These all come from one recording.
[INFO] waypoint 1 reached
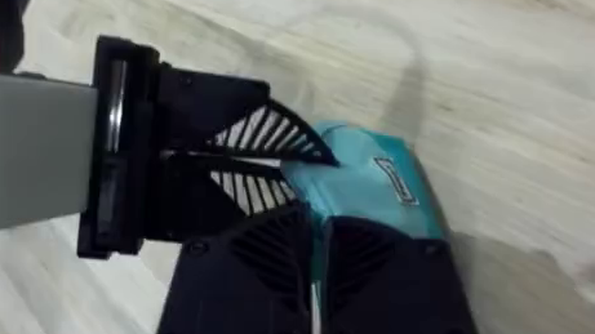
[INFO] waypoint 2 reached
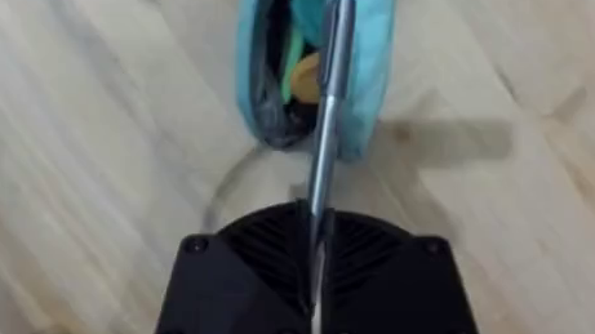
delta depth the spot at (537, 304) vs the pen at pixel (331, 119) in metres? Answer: 0.171 m.
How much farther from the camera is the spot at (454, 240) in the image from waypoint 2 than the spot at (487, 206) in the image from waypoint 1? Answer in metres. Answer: 0.070 m.
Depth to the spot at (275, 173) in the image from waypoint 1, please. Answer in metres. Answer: 0.261 m.
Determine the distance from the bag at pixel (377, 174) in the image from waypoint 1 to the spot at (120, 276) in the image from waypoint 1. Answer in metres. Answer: 0.296 m.
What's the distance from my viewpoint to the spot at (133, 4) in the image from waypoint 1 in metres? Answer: 0.546 m.
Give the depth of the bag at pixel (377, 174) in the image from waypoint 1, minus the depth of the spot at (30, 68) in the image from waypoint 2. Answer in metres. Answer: -0.085 m.
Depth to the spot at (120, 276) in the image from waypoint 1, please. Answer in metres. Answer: 0.454 m.
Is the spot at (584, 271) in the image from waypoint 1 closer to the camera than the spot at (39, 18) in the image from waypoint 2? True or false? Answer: True.
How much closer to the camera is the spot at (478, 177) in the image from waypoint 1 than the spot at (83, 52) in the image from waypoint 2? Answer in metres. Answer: 0.067 m.
